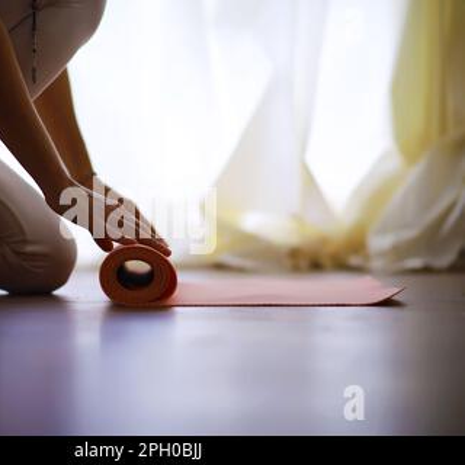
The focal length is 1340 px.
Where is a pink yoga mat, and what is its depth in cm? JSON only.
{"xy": [227, 289], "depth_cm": 199.4}
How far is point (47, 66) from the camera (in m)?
1.847
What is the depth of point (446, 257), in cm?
265.5
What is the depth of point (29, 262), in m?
1.987
